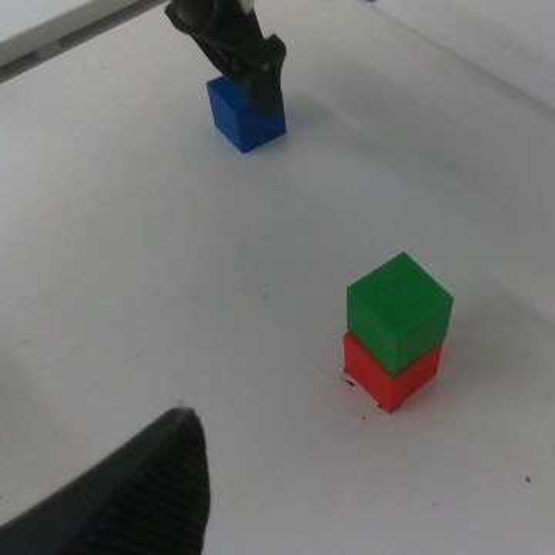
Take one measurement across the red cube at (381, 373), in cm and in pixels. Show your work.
True span ≈ 6.5 cm
Edges: (344, 369), (431, 379)
Span in the image = √((431 - 344)² + (379 - 369)²) = 88 px
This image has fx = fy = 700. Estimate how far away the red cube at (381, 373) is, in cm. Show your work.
Distance from the camera = focal length × true span / span in the image = 700 × 6.5 / 88 = 51.7 cm
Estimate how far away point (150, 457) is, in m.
0.095
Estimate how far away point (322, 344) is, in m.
0.538
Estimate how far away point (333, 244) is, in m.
0.595
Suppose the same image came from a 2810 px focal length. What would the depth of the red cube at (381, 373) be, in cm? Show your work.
Distance from the camera = focal length × true span / span in the image = 2810 × 6.5 / 88 = 207.6 cm
